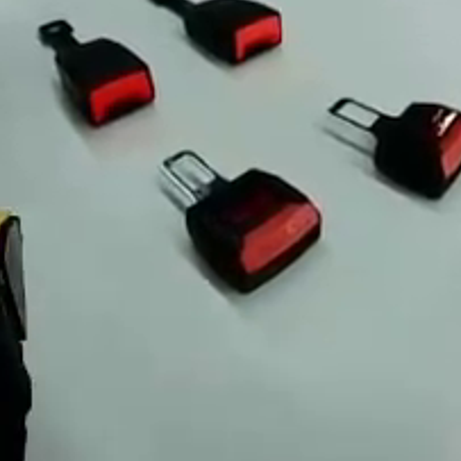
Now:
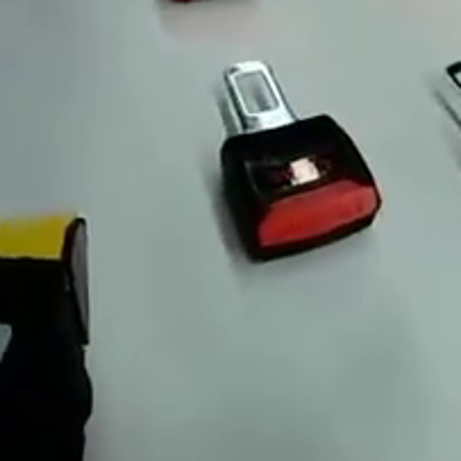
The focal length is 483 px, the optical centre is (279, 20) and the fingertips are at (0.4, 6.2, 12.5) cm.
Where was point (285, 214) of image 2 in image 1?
[256, 243]
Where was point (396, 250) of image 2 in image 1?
[345, 250]
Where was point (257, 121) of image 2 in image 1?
[201, 191]
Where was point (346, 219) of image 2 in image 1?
[302, 232]
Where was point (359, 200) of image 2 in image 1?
[306, 216]
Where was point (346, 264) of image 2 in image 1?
[313, 270]
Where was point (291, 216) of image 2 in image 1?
[261, 243]
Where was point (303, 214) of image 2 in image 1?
[269, 239]
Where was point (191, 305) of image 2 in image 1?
[211, 340]
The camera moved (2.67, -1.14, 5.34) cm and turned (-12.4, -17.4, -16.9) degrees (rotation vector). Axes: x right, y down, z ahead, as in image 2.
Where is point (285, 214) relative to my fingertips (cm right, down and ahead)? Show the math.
In image 1: (256, 243)
Lens distortion: too large to triangulate
Estimated depth: about 15.7 cm
Right of the camera: about 0.2 cm
Down from the camera: about 6.7 cm
Offset = (right, down, depth) - fingertips = (0.2, 6.7, 15.7) - (0.4, 6.2, 12.5) = (-0.2, 0.5, 3.2) cm
If I closed now, would that point be between the fingertips? no
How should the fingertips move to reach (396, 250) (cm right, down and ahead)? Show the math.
In image 1: (345, 250)
Lens distortion: significant, but it mostly cancels in the depth
Without the rotation = (345, 250) rotated by (12.4, 17.4, 16.9) degrees = (435, 174)
Disparity in y = 174 - 250 = -76 px
Pixels from centre = 174 - 20 = 154 px
Depth = (focal length * move down - pixels from centre * move ahead) / disparity = (483 * (-1.14) - 154 * 5.34) / (-76) = (-550.62 - 822.36) / (-76) = -1372.98 / (-76) = 18.1 cm
Right of the camera: about 4.8 cm
Down from the camera: about 9.7 cm
Offset = (right, down, depth) - fingertips = (4.8, 9.7, 18.1) - (0.4, 6.2, 12.5) = (4.4, 3.5, 5.6) cm
If I closed now, would that point be between the fingertips? no
